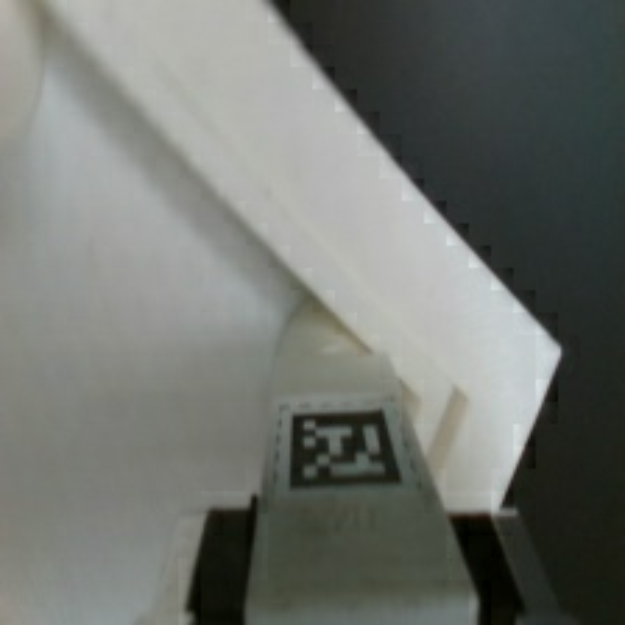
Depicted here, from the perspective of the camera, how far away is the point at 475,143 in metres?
0.144

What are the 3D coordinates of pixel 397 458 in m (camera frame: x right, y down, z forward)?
(0.014, 0.015, 0.079)

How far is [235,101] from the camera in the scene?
0.356 ft

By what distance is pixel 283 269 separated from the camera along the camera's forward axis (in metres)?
0.144

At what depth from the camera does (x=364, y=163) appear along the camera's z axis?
114 millimetres

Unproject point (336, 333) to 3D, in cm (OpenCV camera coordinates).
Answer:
(0.5, 0.4, 11.2)

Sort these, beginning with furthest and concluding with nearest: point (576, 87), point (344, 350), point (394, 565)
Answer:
point (576, 87) > point (344, 350) > point (394, 565)

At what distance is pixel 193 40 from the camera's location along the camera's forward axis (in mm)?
105

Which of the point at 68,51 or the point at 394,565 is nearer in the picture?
the point at 394,565

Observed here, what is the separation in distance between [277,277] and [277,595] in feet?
0.277

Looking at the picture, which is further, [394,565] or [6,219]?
[6,219]

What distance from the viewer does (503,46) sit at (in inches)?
5.49

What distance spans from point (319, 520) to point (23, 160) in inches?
4.59

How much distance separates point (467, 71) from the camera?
14.0 centimetres

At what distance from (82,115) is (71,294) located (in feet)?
0.105

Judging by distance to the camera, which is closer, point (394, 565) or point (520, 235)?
point (394, 565)

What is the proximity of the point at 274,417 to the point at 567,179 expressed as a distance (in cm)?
11.6

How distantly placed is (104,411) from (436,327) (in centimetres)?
10.8

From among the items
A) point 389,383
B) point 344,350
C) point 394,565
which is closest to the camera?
point 394,565

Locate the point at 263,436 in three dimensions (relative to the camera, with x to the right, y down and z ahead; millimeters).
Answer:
(-19, 25, 153)

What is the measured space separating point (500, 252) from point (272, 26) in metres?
0.090

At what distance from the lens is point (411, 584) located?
6.6 cm

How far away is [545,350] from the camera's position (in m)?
0.128
